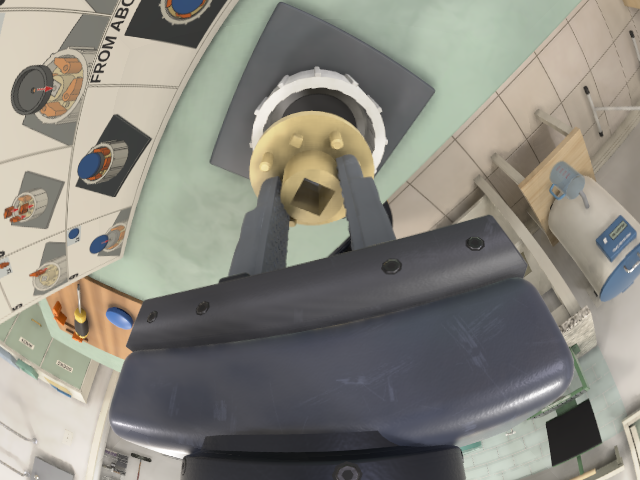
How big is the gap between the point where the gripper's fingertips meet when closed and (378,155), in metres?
0.069

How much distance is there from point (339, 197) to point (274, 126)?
5.1 centimetres

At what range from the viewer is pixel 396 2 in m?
0.164

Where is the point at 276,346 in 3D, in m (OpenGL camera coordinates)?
(-0.009, -0.022, -0.055)

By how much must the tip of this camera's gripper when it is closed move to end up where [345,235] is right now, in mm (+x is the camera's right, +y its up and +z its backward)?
(34, -27, -170)

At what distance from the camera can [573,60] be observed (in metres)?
0.770

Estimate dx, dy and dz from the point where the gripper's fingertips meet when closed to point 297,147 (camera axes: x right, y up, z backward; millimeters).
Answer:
(-7, 16, 13)

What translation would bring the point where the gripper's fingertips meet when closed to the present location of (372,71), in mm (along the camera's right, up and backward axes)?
(47, 104, -43)

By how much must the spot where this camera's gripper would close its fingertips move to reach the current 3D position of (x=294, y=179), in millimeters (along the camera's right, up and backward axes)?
(-8, -3, 20)

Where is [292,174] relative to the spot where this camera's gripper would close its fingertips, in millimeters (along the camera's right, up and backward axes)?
(-9, -1, 22)

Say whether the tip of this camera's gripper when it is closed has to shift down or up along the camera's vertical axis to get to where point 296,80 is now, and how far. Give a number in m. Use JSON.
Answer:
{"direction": "up", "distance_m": 0.069}

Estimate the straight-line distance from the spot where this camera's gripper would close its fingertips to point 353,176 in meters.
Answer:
0.036

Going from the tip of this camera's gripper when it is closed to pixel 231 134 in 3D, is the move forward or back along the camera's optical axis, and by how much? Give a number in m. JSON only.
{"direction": "forward", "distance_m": 0.076}

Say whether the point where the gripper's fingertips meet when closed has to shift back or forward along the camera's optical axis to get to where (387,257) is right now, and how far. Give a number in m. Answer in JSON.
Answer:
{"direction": "back", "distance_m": 0.088}

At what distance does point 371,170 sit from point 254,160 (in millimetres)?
67

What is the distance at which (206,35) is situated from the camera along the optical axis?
16.9 cm

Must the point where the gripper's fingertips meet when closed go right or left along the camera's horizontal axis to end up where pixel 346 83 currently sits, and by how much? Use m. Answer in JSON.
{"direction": "right", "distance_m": 0.021}

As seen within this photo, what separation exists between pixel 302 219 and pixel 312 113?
5.6cm

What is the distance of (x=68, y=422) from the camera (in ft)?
3.627

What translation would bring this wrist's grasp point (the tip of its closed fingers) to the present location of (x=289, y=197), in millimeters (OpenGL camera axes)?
(-11, -11, 14)
